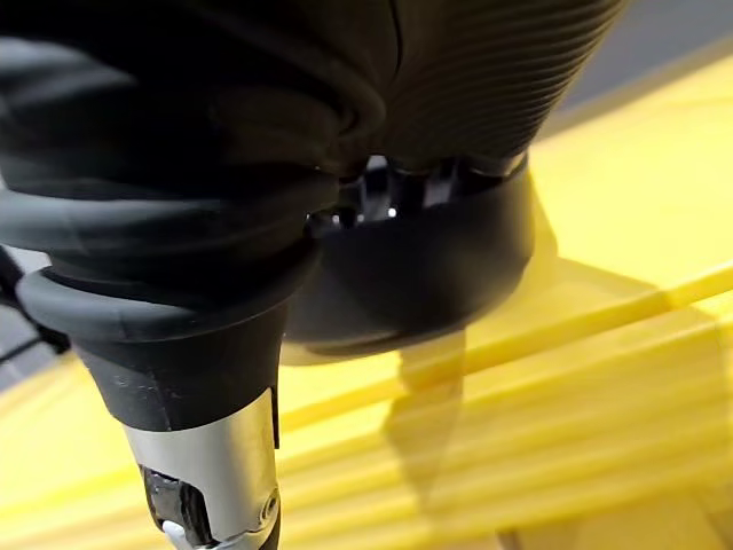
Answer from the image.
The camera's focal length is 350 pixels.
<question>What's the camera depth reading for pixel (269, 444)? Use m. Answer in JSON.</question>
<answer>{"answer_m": 0.082}</answer>
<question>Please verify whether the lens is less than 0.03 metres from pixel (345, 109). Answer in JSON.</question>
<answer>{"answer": false}</answer>
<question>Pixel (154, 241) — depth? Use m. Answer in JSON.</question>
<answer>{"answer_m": 0.046}</answer>
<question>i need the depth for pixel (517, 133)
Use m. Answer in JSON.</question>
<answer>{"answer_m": 0.079}</answer>
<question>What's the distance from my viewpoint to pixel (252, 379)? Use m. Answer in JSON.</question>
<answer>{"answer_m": 0.068}</answer>
